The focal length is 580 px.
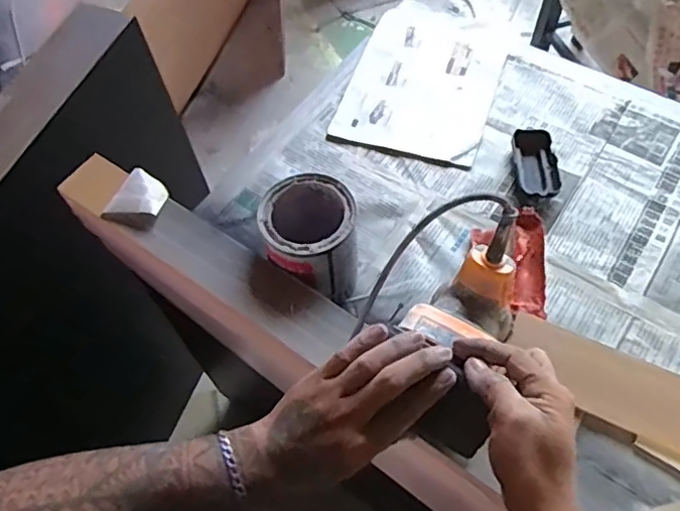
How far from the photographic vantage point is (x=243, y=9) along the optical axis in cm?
217.3

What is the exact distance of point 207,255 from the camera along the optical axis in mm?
644

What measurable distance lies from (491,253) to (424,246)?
238 millimetres

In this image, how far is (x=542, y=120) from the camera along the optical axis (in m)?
0.820

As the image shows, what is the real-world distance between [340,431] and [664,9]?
1.418m

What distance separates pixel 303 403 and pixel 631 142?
609 millimetres

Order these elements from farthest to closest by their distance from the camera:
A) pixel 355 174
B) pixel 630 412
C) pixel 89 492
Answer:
1. pixel 355 174
2. pixel 630 412
3. pixel 89 492

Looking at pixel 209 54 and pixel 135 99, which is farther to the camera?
pixel 209 54

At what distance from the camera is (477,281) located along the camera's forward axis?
1.665ft

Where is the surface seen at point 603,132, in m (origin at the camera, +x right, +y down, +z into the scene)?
(0.366, -0.171, 0.806)

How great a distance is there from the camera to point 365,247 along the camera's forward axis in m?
0.710

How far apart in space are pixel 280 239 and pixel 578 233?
38.5cm

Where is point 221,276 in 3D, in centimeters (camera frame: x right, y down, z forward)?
(-13.5, 2.4, 65.2)

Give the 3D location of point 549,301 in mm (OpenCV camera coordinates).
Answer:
(245, 54, 683)

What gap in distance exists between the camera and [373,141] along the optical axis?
82.0 cm

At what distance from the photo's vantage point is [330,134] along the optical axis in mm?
827

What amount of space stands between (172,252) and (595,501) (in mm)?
482

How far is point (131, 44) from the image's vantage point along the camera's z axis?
85.6 cm

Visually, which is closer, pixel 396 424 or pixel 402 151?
pixel 396 424

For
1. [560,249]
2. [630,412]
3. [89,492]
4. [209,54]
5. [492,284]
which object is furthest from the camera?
[209,54]

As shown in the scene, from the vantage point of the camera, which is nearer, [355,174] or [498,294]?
[498,294]

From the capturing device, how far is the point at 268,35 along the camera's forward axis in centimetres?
202.7

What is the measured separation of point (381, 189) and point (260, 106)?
132.4 cm
